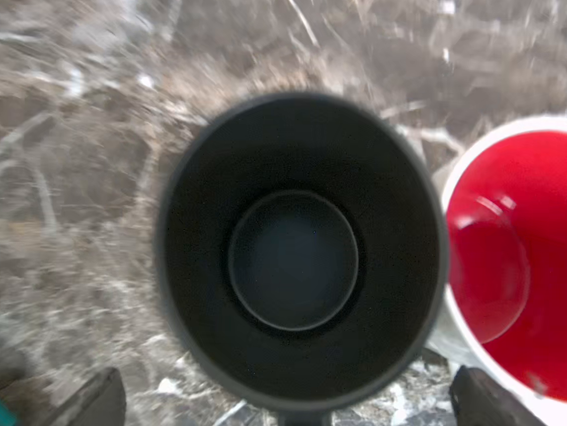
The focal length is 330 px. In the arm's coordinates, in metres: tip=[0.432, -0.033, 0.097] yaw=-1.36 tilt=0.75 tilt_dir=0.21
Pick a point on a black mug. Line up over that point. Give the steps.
Black mug: pixel (302, 253)
Where the gripper would land: (287, 394)
Error right in the image ≈ 0.009 m
Error up in the image ≈ 0.046 m
Image right, in the arm's axes = (cos(yaw), sin(yaw)) = (cos(-1.36), sin(-1.36)) = (0.209, -0.978)
Image up, in the arm's axes = (-sin(yaw), cos(yaw)) = (0.978, 0.209)
Move = error right × image right + error up × image up = 0.009 × (0.209, -0.978) + 0.046 × (0.978, 0.209) = (0.047, 0.001) m
Target = tip + move = (0.432, -0.033) + (0.047, 0.001) = (0.479, -0.032) m
Distance to move = √(0.047² + 0.001²) = 0.047 m
Lined up to begin with (within 0.02 m)? 0.047 ≥ 0.02, so no
